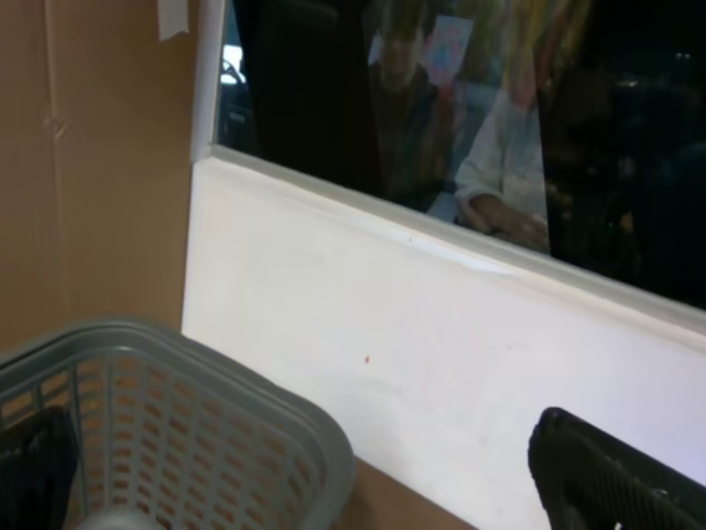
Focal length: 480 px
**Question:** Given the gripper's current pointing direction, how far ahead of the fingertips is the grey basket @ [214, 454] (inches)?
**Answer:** 10.4in.

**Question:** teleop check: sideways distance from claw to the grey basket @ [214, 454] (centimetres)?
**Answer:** Left: 8.3cm.

